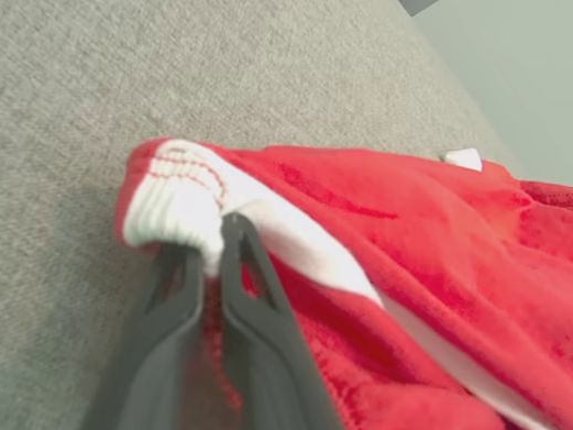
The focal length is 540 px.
Of the point at [537, 412] and the point at [297, 29], the one with the larger depth is the point at [297, 29].
Out of the point at [24, 87] and the point at [352, 9], the one further from the camera is the point at [352, 9].
From where the picture was taken, the point at [58, 87] is about 4 inches away.
The point at [35, 423] sits 3 inches from the camera.
As far as I can tell, the point at [30, 171] is 4 inches from the camera.
The vector from the point at [537, 412] to the point at [24, 87] has a length of 5 inches.
